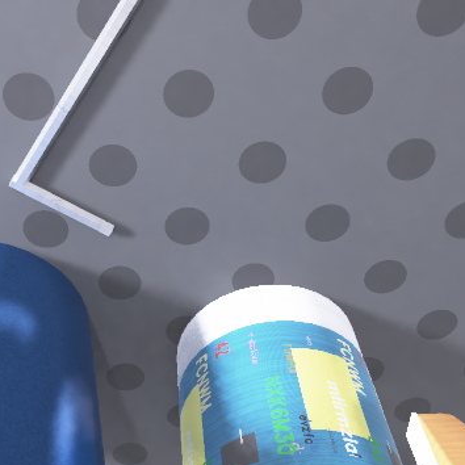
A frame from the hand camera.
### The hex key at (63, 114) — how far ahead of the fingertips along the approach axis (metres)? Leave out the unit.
0.082

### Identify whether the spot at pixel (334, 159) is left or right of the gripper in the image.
right

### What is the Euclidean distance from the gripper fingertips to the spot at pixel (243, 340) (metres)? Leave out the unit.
0.085

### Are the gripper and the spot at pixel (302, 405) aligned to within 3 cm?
no

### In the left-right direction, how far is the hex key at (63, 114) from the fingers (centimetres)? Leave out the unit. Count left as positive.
1.1

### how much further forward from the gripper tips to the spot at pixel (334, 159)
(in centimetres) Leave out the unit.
8.5

